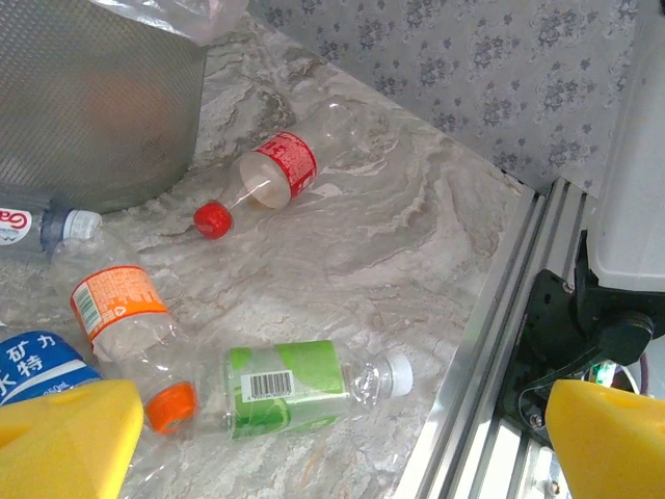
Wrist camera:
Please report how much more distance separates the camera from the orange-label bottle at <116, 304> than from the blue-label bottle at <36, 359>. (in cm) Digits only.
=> 3.4
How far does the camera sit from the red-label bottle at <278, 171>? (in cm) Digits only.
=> 37.5
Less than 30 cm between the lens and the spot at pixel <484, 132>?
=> no
